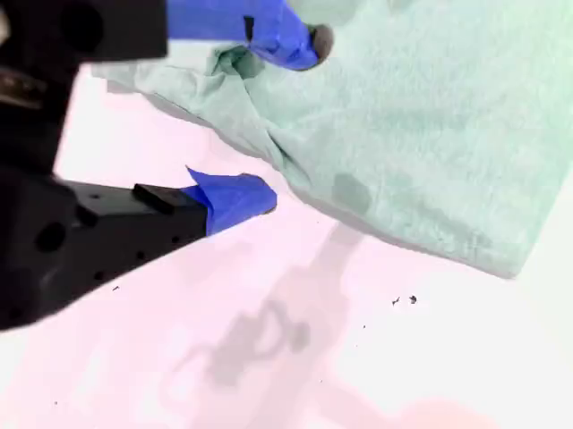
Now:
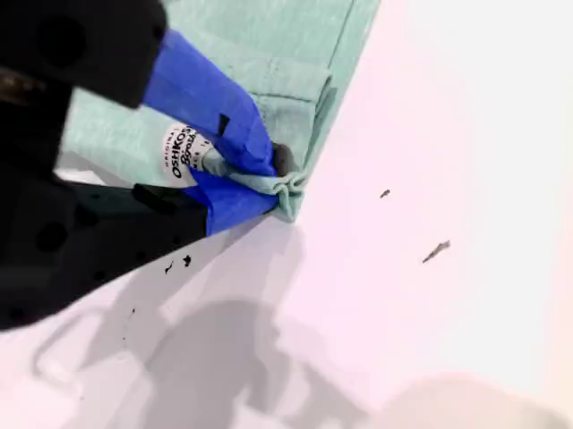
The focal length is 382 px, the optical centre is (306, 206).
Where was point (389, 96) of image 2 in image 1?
out of view
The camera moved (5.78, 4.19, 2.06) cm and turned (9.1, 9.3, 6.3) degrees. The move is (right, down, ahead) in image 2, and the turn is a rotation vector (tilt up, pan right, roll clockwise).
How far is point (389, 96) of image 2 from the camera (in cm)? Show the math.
Same point in image 1: out of view, so can't triangulate
Depth ≈ 12.0 cm
